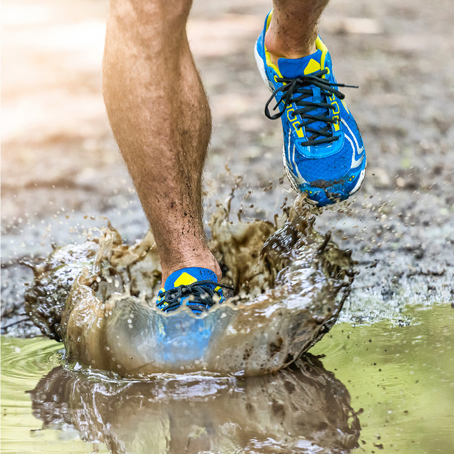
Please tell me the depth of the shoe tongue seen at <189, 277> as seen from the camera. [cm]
119.9
